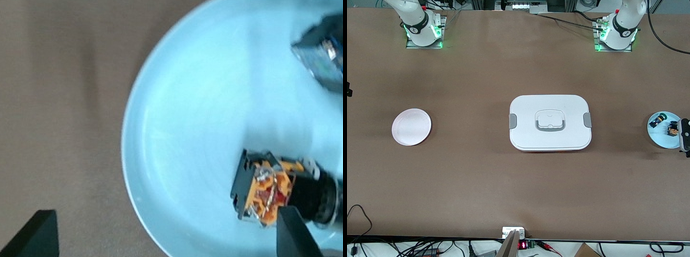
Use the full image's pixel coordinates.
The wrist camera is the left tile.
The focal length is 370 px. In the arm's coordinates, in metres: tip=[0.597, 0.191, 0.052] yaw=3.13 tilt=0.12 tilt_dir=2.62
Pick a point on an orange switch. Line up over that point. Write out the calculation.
Orange switch: pixel (292, 192)
Where the gripper would land: (164, 166)
Gap right in the image: about 0.070 m
Gap up in the image: about -0.009 m
Image right, in the arm's axes = (cos(yaw), sin(yaw)) = (cos(3.13), sin(3.13)) = (-1.000, 0.012)
Image up, in the arm's axes = (-sin(yaw), cos(yaw)) = (-0.012, -1.000)
Move = gap right * image right + gap up * image up = 0.070 * (-1.000, 0.012) + (-0.009) * (-0.012, -1.000) = (-0.070, 0.010) m
Goal = tip + move = (0.597, 0.191) + (-0.070, 0.010) = (0.527, 0.201) m
Length of the move = sqrt((-0.070)^2 + 0.010^2) = 0.071 m
Lined up already (within 0.02 m)? 0.071 >= 0.02, so no
